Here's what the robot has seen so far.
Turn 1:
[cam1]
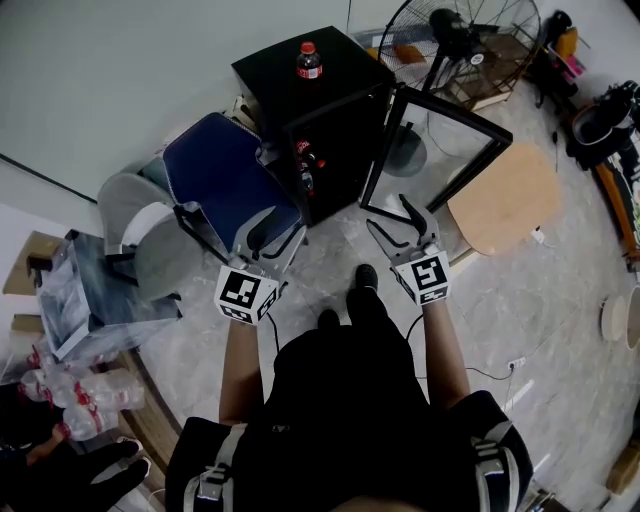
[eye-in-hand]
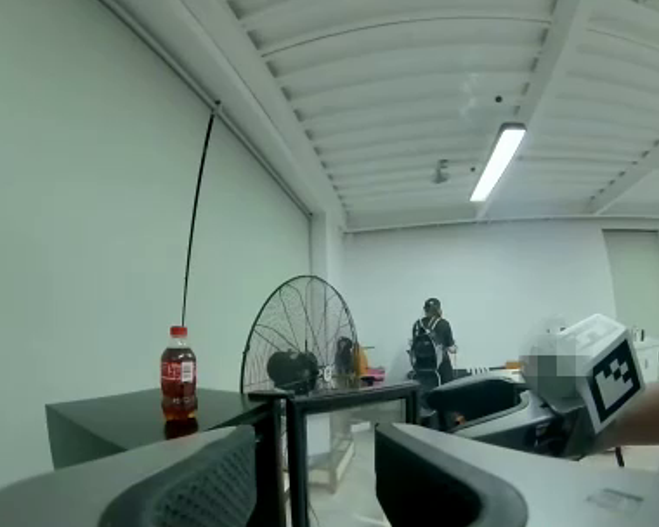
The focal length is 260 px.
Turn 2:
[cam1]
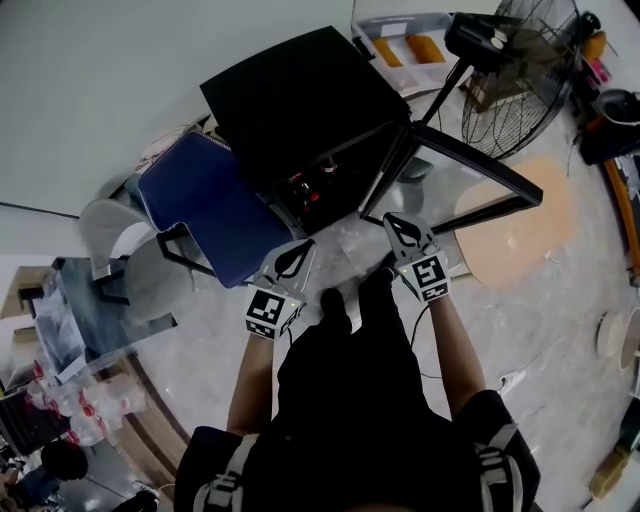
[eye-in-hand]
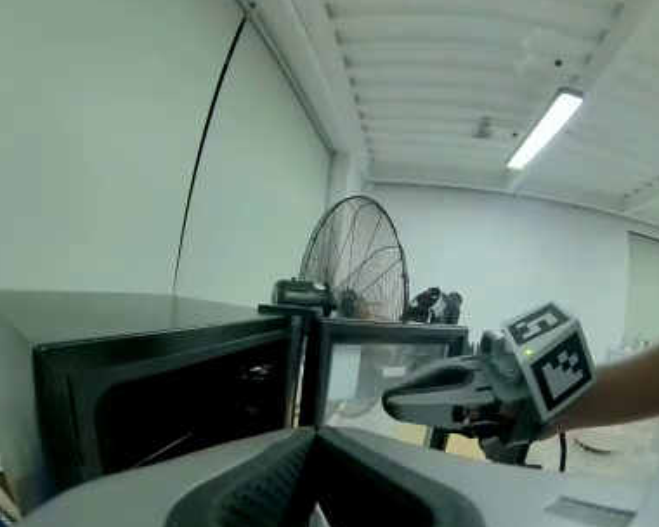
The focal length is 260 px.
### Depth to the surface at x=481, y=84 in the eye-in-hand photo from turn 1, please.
1.69 m

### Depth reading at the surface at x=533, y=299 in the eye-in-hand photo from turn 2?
3.22 m

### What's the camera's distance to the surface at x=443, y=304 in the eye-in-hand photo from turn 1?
3.59 m

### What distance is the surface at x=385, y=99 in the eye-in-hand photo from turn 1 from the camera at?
1.94 m

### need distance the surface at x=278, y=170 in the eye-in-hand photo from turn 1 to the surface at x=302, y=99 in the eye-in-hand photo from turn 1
0.63 m

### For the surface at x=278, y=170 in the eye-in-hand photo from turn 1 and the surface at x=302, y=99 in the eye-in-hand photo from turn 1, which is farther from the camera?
The surface at x=278, y=170 in the eye-in-hand photo from turn 1

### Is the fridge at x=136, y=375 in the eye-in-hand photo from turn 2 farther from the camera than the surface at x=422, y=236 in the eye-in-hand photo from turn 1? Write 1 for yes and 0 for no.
0

